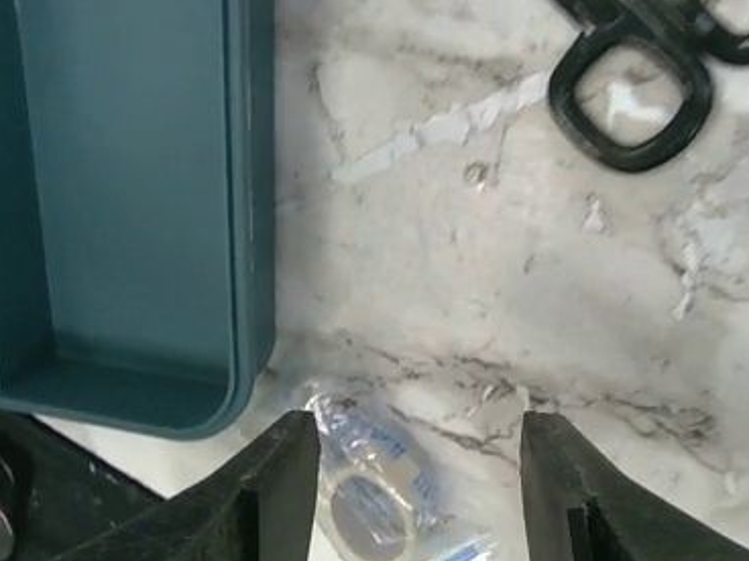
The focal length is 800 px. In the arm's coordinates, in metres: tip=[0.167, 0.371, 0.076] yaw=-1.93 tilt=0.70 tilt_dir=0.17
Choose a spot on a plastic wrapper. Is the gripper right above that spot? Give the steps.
Plastic wrapper: at (391, 513)
Going straight down, the gripper lands at: (516, 337)
Gap right in the picture ≈ -0.036 m
Gap up in the picture ≈ -0.057 m
Picture right, in the arm's axes = (cos(yaw), sin(yaw)) = (cos(-1.93), sin(-1.93)) = (-0.352, -0.936)
Picture up, in the arm's axes = (-sin(yaw), cos(yaw)) = (0.936, -0.352)
Move = gap right · picture right + gap up · picture up = -0.036 · (-0.352, -0.936) + (-0.057) · (0.936, -0.352) = (-0.041, 0.054) m
Target = tip + move = (0.167, 0.371) + (-0.041, 0.054) = (0.126, 0.425) m
Distance to move = √((-0.041)² + 0.054²) = 0.068 m
Lined up (within 0.02 m)? 0.068 ≥ 0.02, so no
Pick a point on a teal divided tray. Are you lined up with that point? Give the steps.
Teal divided tray: at (37, 15)
Going straight down, the gripper lands at: (516, 337)
Gap right in the picture ≈ -0.129 m
Gap up in the picture ≈ 0.080 m
Picture right, in the arm's axes = (cos(yaw), sin(yaw)) = (cos(-1.93), sin(-1.93)) = (-0.352, -0.936)
Picture up, in the arm's axes = (-sin(yaw), cos(yaw)) = (0.936, -0.352)
Move = gap right · picture right + gap up · picture up = -0.129 · (-0.352, -0.936) + 0.080 · (0.936, -0.352) = (0.120, 0.093) m
Target = tip + move = (0.167, 0.371) + (0.120, 0.093) = (0.287, 0.464) m
Distance to move = √(0.120² + 0.093²) = 0.152 m
Lined up (within 0.02 m)? 0.152 ≥ 0.02, so no
